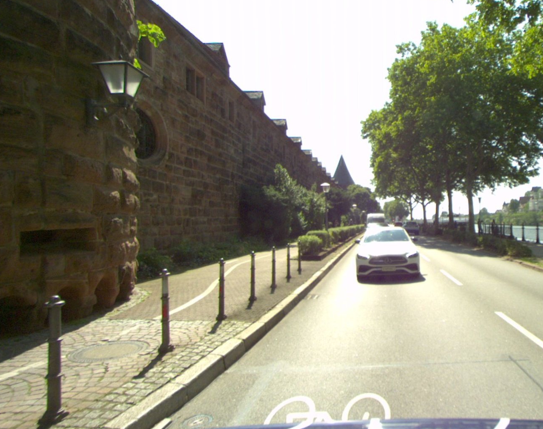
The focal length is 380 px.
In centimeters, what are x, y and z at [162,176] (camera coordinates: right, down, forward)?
(-353, -130, 1516)

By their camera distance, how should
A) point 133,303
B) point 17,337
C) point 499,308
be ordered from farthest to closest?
1. point 133,303
2. point 499,308
3. point 17,337

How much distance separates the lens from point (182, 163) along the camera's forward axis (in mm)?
16651

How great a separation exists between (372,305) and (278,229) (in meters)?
16.1

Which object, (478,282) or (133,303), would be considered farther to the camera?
(478,282)

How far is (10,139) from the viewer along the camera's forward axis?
5.60 m

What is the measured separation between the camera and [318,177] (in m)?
51.7

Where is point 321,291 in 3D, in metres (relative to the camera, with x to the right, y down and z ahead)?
(1.37, 2.00, 9.87)

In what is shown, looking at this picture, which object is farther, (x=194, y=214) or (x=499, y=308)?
(x=194, y=214)

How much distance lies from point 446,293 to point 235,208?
14.8 m

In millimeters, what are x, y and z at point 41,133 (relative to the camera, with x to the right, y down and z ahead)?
(-2768, -1018, 5952)

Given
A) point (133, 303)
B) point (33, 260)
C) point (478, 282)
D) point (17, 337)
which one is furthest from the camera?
point (478, 282)

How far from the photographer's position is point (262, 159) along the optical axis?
27.1m

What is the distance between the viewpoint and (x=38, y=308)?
5.86 meters

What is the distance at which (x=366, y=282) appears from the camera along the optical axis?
10672mm

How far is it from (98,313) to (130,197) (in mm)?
2182

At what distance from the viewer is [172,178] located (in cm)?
1592

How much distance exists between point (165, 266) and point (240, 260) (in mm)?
4721

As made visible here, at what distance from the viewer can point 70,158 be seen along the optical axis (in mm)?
6346

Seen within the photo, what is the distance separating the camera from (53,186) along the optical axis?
6.07 metres

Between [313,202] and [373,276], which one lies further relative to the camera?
[313,202]

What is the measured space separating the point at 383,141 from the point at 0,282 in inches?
1249

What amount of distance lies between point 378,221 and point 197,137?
25910mm
